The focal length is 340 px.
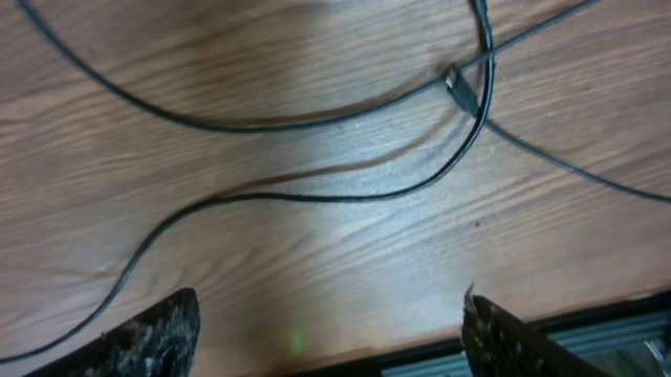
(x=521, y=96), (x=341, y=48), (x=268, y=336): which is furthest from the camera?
(x=268, y=336)

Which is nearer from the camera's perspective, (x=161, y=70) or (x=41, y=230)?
(x=161, y=70)

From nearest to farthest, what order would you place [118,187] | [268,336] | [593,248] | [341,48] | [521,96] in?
[341,48] → [521,96] → [118,187] → [593,248] → [268,336]

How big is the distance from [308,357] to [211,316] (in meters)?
0.126

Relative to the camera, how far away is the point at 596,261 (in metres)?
0.317

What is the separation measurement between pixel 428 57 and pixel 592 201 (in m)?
0.192

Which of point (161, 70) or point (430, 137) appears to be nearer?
point (161, 70)

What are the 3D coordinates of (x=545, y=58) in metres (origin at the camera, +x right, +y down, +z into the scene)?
(0.126, -0.079, 0.203)

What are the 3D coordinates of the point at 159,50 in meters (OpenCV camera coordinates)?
(-0.098, -0.077, 0.187)

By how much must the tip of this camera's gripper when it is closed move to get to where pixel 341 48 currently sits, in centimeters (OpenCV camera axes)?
(0.4, -11.3, 9.8)

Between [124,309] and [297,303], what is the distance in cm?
16.2

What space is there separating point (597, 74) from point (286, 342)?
14.03 inches

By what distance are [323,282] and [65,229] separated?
0.683 feet

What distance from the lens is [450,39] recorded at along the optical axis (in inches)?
7.60

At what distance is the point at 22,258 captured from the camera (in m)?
0.270

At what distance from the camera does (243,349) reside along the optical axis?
36.7 cm

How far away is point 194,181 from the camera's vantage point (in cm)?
23.8

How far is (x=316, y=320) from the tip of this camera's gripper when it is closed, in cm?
26.9

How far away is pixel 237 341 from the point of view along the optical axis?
35.8 centimetres

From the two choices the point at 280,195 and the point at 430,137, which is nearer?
the point at 430,137

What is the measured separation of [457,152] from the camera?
0.237 meters

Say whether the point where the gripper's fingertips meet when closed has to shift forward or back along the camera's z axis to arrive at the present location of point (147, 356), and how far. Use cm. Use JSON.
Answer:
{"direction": "back", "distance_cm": 2.5}

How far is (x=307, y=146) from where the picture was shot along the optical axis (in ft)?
0.747

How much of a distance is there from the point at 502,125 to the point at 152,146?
0.232 m

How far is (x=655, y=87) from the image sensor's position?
0.716 feet

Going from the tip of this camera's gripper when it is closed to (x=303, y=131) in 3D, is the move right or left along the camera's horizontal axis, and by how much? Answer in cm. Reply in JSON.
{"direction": "left", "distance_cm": 2.0}

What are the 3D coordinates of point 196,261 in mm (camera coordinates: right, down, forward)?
(-117, 60, 284)
